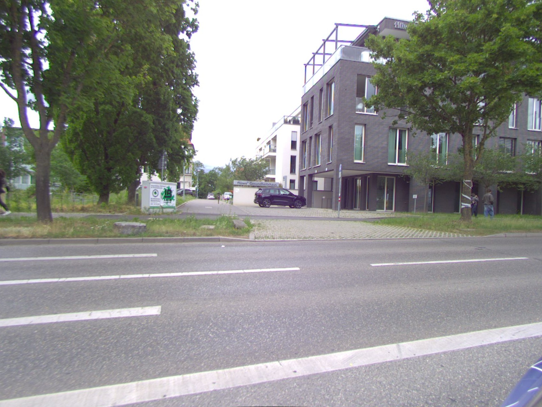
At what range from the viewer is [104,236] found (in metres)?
8.35

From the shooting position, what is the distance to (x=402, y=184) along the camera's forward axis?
2640cm

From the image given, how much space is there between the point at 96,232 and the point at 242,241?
12.4 ft

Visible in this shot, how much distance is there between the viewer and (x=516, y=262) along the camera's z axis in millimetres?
7304

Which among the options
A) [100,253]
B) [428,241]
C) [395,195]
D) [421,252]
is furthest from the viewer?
[395,195]

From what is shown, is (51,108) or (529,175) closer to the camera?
(51,108)

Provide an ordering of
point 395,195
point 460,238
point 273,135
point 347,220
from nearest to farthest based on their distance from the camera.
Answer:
point 460,238 → point 347,220 → point 395,195 → point 273,135

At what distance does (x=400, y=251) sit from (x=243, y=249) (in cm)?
381

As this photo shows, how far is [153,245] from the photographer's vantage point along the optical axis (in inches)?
318

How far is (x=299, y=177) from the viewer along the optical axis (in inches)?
1296

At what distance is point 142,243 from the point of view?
27.3 feet

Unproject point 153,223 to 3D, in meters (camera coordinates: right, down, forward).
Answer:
(-3.98, 0.65, 11.46)

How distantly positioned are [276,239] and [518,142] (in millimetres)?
26976

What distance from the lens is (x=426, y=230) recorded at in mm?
12931

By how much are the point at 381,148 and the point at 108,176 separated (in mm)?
18092

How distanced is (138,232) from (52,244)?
6.11ft

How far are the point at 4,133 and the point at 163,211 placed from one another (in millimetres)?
17540

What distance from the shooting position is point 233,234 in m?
10.00

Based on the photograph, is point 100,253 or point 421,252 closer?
point 100,253

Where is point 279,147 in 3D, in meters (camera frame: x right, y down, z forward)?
(1.10, -6.71, 42.04)

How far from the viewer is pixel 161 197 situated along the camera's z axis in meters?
15.9

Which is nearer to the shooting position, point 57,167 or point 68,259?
point 68,259

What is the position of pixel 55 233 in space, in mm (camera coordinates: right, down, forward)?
(-5403, 715, 8442)
